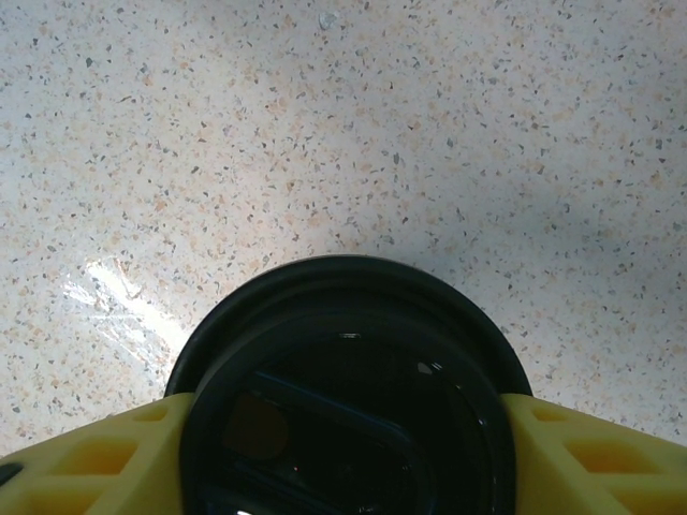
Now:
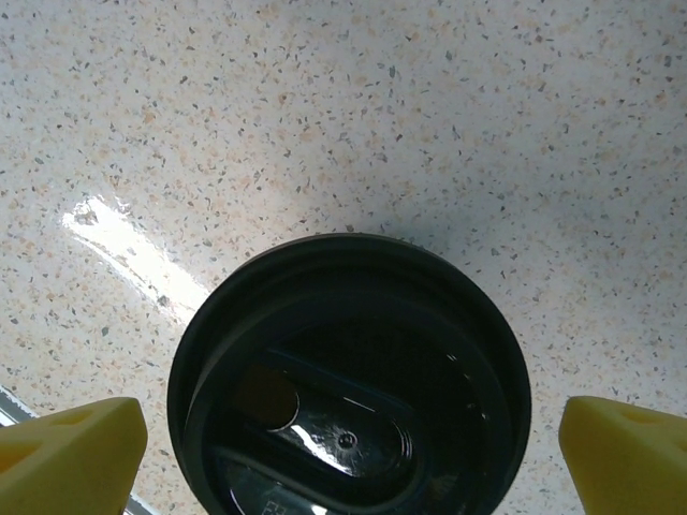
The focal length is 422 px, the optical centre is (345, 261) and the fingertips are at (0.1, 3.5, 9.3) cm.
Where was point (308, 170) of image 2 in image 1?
[316, 253]
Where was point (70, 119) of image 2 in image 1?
[84, 208]
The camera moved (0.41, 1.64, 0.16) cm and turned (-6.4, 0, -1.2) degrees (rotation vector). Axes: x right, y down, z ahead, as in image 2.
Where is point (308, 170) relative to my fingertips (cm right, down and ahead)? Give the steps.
In image 1: (316, 253)
Lens distortion: small
Without the rotation = (316, 253) rotated by (6.4, 0, 1.2) degrees = (316, 205)
Disparity in y = 205 - 170 = 35 px
Pixels from centre = 205 - 261 = -56 px
Depth = (focal length × move down - pixels from centre × move ahead) / disparity = (422 × 1.64 - (-56) × 0.16) / 35 = (692.08 - (-8.96)) / 35 = 701.04 / 35 = 20.0 cm
Right of the camera = (x - centre x) × depth / focal length = (308 - 345) × 20.0 / 422 = -1.8 cm
Down from the camera = (y - centre y) × depth / focal length = (170 - 261) × 20.0 / 422 = -4.3 cm
From the fingertips = (right, down, depth) - fingertips = (-1.8, -4.3, 20.0) - (0.1, 3.5, 9.3) = (-1.9, -7.8, 10.7) cm
Between the fingers? no
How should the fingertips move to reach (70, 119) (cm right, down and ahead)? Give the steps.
In image 1: (84, 208)
Lens distortion: small
Without the rotation = (84, 208) rotated by (6.4, 0, 1.2) degrees = (80, 154)
Disparity in y = 154 - 119 = 35 px
Pixels from centre = 154 - 261 = -107 px
Depth = (focal length × move down - pixels from centre × move ahead) / disparity = (422 × 1.64 - (-107) × 0.16) / 35 = (692.08 - (-17.12)) / 35 = 709.2 / 35 = 20.3 cm
Right of the camera ≈ -13.4 cm
Down from the camera ≈ -6.9 cm
From the fingertips = (right, down, depth) - fingertips = (-13.4, -6.9, 20.3) - (0.1, 3.5, 9.3) = (-13.5, -10.4, 11.0) cm
Between the fingers? no
